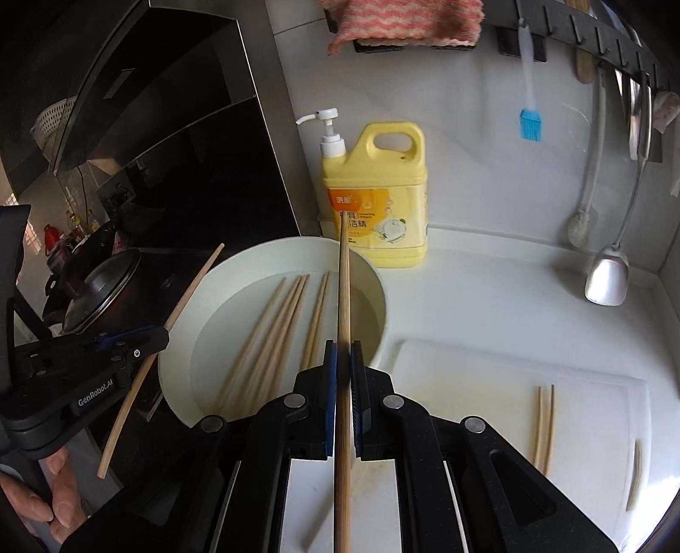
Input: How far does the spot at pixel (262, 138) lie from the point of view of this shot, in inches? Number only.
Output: 12.2
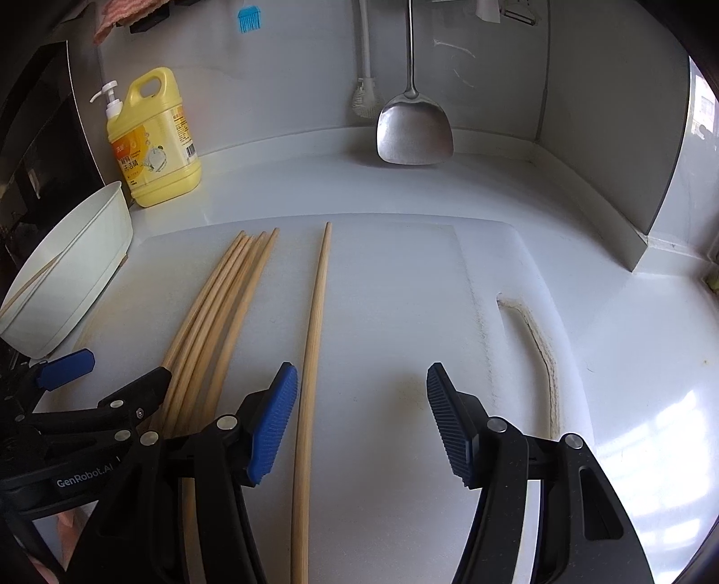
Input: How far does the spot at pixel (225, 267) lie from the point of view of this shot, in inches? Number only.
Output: 7.2
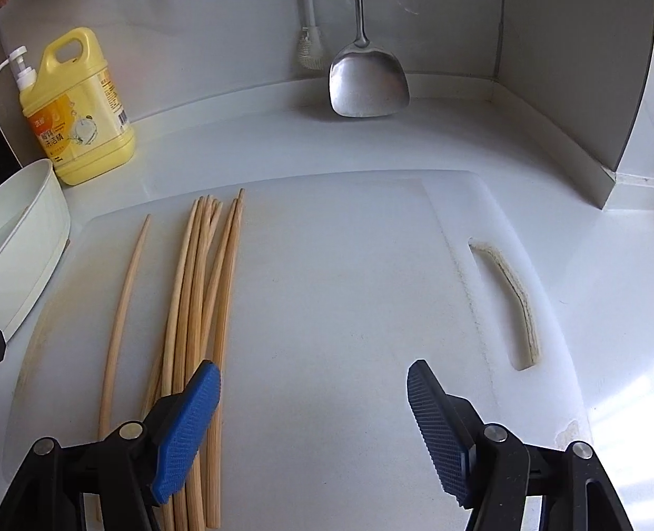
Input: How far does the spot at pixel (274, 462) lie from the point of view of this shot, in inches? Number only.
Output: 5.0
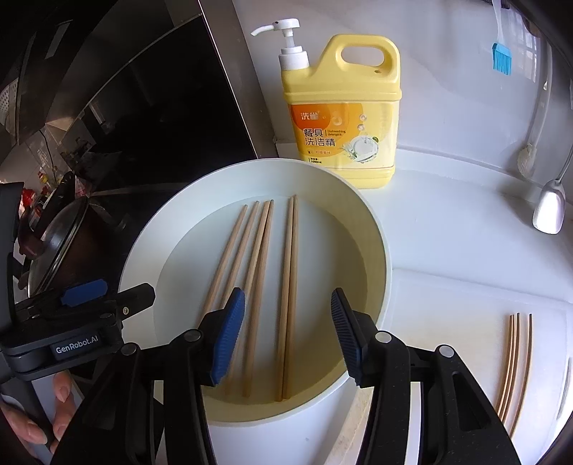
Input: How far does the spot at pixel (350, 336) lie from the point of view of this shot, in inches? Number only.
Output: 3.1
